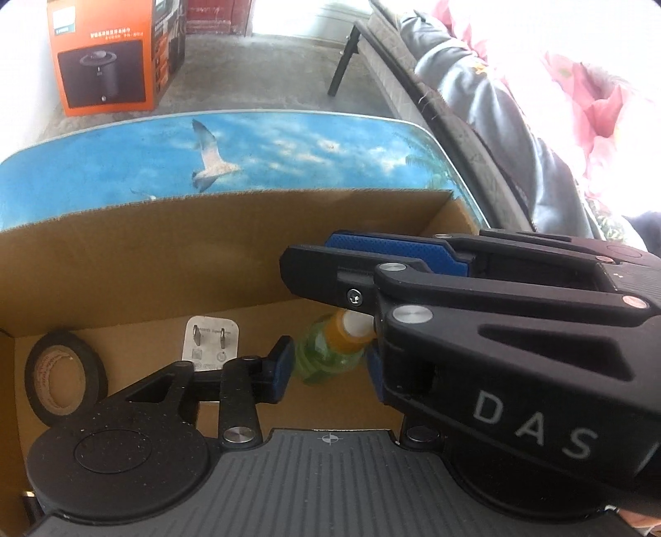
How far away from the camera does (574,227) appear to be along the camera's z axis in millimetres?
304

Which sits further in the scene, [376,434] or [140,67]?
[140,67]

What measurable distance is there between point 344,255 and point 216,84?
1.284 m

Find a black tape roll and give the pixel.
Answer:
(66,374)

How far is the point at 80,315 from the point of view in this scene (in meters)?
0.141

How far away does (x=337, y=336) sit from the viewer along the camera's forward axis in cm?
13.0

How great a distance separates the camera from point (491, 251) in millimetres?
97

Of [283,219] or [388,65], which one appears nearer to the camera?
[283,219]

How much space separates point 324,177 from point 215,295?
0.165 m

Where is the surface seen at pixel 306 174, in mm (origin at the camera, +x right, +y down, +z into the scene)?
(-23, -92, 281)

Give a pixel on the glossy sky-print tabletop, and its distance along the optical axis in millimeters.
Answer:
(289, 144), 295 millimeters

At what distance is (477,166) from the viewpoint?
44.3 cm

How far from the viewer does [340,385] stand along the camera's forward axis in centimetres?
19.8

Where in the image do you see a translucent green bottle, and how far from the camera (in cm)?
[331,355], 13.8 cm

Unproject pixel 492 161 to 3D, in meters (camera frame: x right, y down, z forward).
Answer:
(0.250, -0.172, 0.412)

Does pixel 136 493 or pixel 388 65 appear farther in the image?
pixel 388 65

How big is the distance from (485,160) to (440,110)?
17.9cm

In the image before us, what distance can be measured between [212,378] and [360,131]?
1.068 ft

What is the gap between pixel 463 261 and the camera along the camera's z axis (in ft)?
0.323

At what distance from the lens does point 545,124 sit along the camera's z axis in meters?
0.441

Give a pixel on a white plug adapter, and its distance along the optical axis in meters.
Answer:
[211, 342], 0.142 meters
